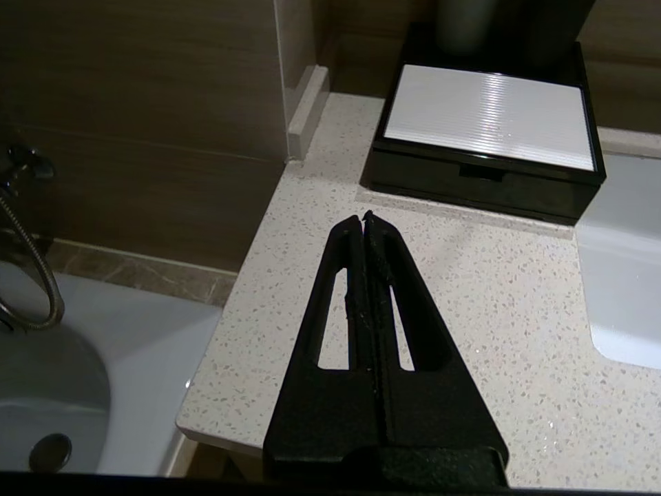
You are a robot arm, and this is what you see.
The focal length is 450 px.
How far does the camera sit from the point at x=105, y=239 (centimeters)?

74.4

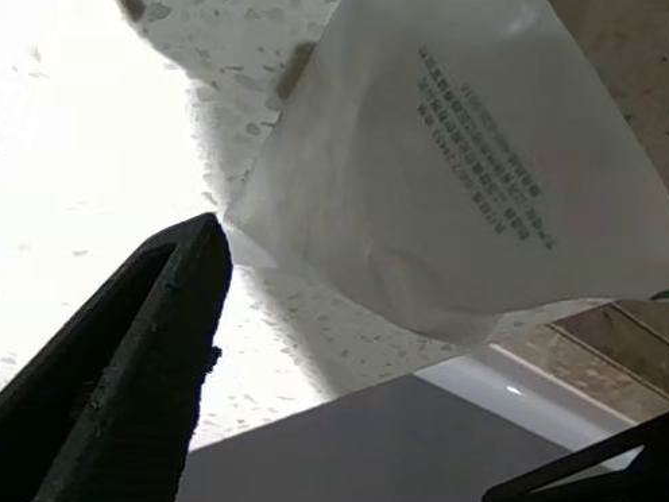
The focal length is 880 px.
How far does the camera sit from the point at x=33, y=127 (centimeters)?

17.1

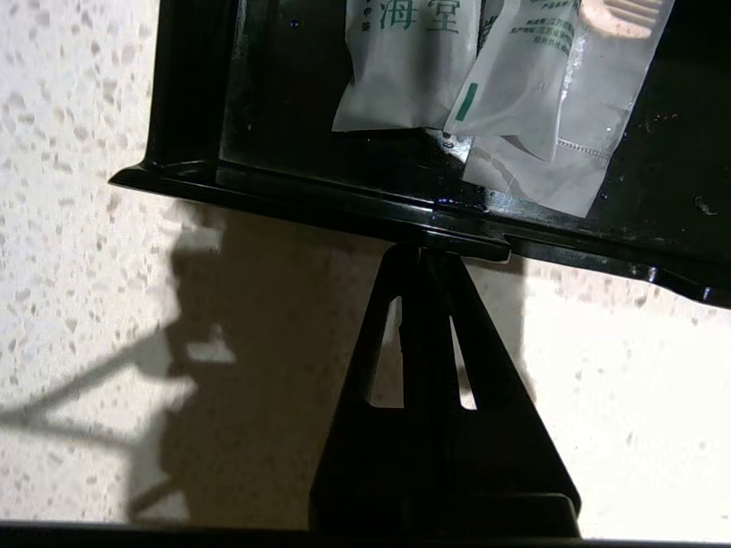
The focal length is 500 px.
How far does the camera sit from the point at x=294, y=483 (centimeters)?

18.4

